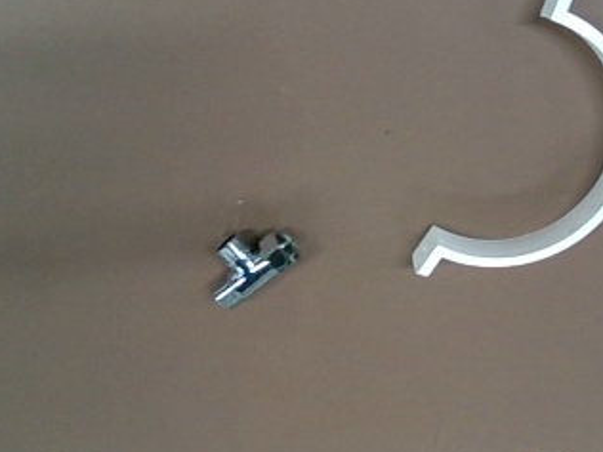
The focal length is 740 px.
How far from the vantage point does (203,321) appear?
488 millimetres

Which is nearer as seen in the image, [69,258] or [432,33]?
[432,33]

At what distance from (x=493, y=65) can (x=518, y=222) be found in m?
0.101

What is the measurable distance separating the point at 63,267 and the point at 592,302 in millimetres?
340

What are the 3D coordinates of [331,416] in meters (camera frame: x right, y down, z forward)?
(0.021, 0.131, 0.513)

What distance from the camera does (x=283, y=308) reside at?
0.482 metres

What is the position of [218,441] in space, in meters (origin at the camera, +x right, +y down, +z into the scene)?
(-0.056, 0.149, 0.523)

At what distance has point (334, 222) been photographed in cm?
45.9

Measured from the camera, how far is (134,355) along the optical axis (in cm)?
49.9

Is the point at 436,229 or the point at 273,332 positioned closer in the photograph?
the point at 436,229

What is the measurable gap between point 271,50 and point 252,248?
12.2 centimetres

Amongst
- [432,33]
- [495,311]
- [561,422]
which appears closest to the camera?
[432,33]

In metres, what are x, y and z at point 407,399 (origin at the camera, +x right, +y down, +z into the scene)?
(0.073, 0.119, 0.506)

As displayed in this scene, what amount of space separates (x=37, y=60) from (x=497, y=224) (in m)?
0.288

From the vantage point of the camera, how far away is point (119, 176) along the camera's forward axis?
1.484 ft

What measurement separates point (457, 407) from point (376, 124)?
0.208 m

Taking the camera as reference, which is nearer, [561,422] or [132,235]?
[132,235]

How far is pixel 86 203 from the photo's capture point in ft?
1.507

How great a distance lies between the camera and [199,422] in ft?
1.697

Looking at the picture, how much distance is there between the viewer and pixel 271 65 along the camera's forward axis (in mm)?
424

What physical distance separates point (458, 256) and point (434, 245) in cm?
1.7

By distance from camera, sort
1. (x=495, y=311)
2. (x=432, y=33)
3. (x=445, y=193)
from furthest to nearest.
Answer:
(x=495, y=311) > (x=445, y=193) > (x=432, y=33)

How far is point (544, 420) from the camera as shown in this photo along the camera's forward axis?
1.672 ft
